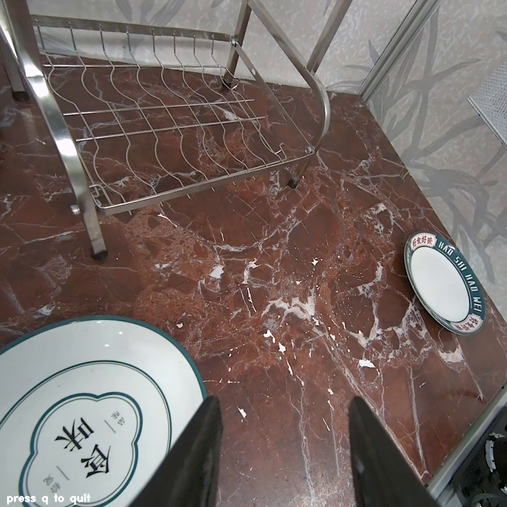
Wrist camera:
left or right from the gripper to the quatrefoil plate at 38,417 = left
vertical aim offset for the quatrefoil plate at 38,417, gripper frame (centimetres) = down 13.5
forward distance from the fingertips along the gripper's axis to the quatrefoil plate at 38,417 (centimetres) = 9.6
